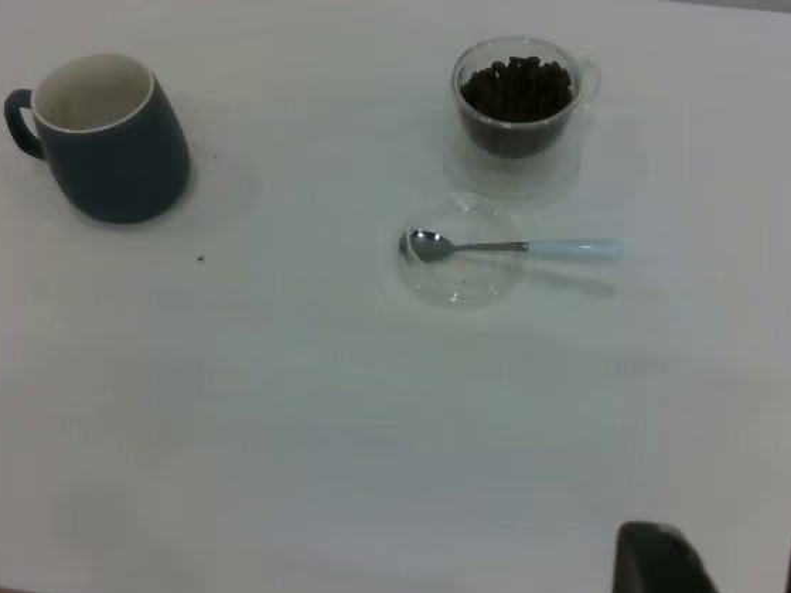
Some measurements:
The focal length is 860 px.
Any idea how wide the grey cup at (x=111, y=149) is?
A grasp on the grey cup at (x=111, y=149) requires a jaw opening of about 0.090 metres.
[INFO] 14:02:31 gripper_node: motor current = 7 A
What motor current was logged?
7 A
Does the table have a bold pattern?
No, the tabletop looks plain and pale.
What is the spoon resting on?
A small clear saucer.
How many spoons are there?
There is one spoon.
